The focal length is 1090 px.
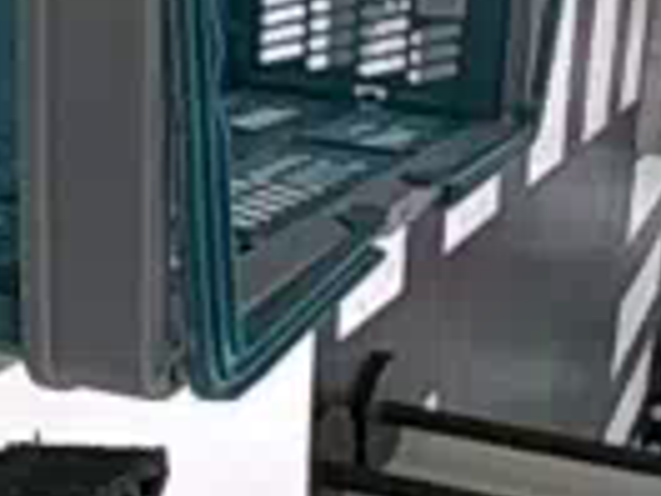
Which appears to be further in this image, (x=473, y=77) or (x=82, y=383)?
(x=473, y=77)

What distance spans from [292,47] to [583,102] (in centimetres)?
451.1

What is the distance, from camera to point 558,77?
169.46 inches

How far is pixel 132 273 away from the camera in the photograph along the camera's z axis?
0.807ft

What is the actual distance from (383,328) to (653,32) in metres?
3.97

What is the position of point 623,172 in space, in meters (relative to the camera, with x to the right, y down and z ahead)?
(1.693, -0.428, 6.121)

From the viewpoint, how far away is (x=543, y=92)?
50.0 centimetres

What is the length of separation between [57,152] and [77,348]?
0.04 meters

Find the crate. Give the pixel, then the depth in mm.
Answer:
(97, 142), 242 mm

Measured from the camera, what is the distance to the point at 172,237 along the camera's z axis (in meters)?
0.25

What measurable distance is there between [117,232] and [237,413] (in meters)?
0.40

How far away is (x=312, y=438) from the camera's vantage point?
264.6cm

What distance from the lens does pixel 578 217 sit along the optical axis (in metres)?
5.14

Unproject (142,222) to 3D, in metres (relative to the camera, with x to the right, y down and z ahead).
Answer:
(-0.038, -0.006, 0.243)

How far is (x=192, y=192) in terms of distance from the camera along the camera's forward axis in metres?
0.24

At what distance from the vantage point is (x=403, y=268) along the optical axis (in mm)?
3049
